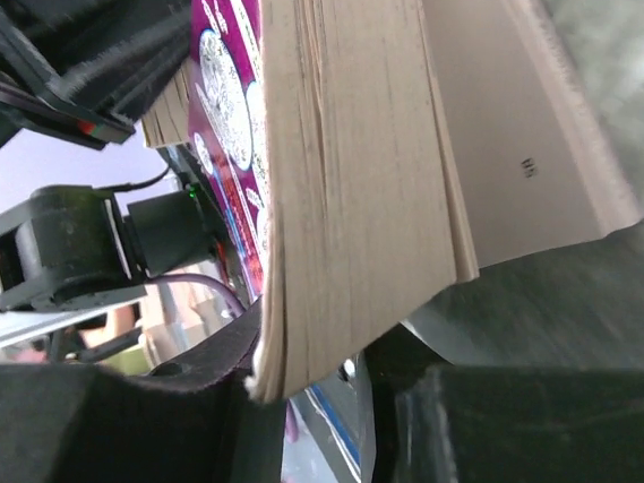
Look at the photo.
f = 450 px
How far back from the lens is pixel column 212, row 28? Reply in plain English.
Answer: About 14.5 centimetres from the camera.
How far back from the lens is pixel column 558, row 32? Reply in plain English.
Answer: About 7.2 centimetres from the camera.
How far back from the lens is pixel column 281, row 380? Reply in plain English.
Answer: About 6.1 centimetres from the camera.
